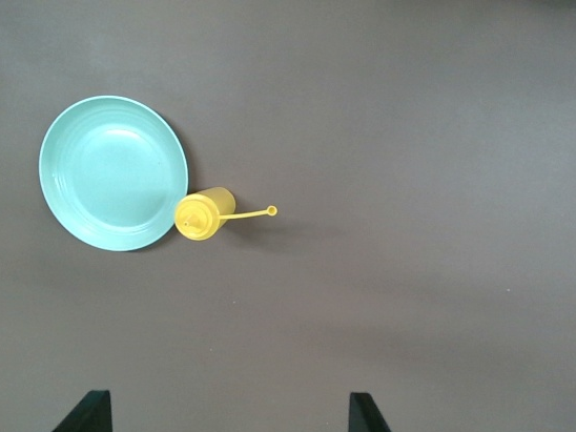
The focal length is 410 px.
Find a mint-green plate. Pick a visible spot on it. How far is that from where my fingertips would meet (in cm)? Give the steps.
Where the fingertips would meet: pixel (234, 402), depth ≈ 16.4 cm
Mint-green plate: pixel (112, 162), depth ≈ 54.2 cm
Ahead = object depth - fingertip depth = 54.2 - 16.4 = 37.8 cm
Right of the fingertips ≈ -18.7 cm
Down from the fingertips ≈ -18.2 cm
Straight-line distance = √(ahead² + right² + down²) = √(37.8² + (-18.7)² + (-18.2)²) = 45.9 cm
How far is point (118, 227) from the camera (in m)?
0.56
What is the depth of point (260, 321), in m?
0.59
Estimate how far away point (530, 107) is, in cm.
50.1
